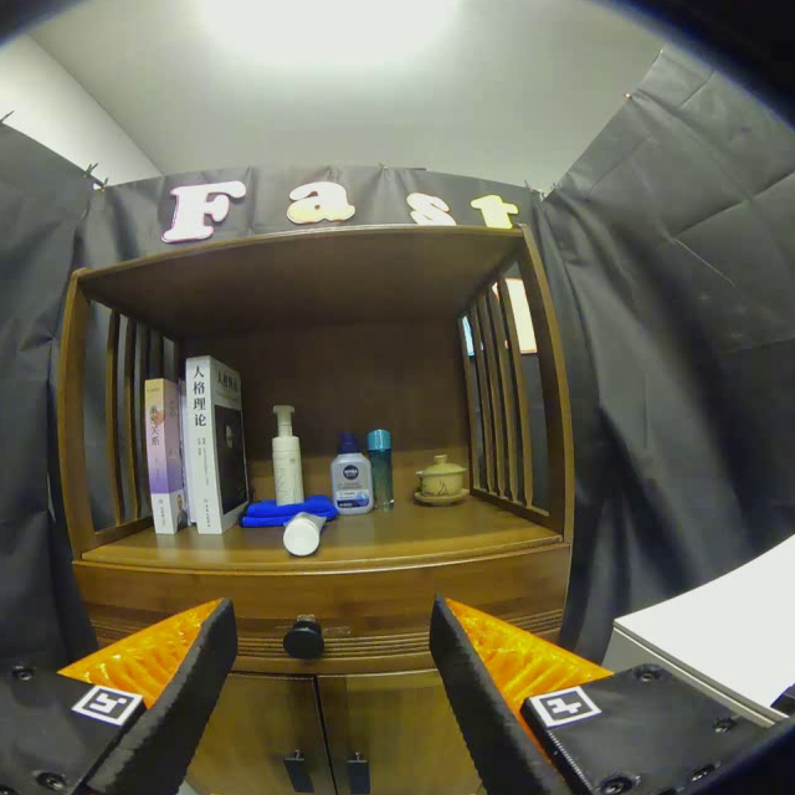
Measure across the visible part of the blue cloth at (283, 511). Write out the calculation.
Actual span ~ 13.3 cm
Opposite edges: (243, 515), (335, 507)
Apparent span = sqrt((335 - 243)**2 + (515 - 507)**2) = 92 px
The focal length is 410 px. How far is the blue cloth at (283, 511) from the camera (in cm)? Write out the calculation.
Distance from the camera = focal length * actual span / apparent span = 410 * 13.3 / 92 = 59.3 cm
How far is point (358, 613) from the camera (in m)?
0.362
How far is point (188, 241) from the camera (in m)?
1.141
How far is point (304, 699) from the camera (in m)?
0.372
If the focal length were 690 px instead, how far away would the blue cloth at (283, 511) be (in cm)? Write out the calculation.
Distance from the camera = focal length * actual span / apparent span = 690 * 13.3 / 92 = 99.8 cm
